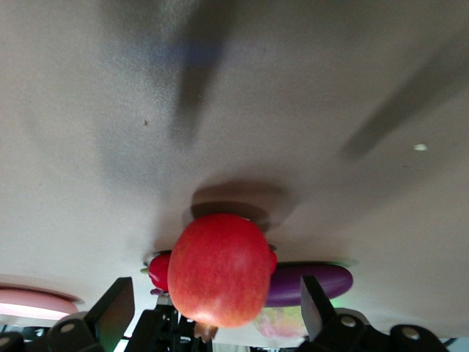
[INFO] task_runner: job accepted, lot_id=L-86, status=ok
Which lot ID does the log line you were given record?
The log line records lot ID L-86.
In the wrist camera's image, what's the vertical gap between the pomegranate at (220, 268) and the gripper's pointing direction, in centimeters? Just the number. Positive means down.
-0.2
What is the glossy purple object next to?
It is next to the large red fruit.
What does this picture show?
It shows a red, pomegranate-like fruit in front of a dark gripper, with a purple eggplant-like object and other items around it on a pale surface.
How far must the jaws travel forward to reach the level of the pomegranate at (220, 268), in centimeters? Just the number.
1.2
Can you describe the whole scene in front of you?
A large, shiny red fruit sits near the bottom centre of the view, between the dark fingers of a gripper. Around it are smaller red shapes, a glossy purple object and a pink rounded item at the left edge. The rest of the view is a plain greyish surface with soft shadows and a couple of small specks.
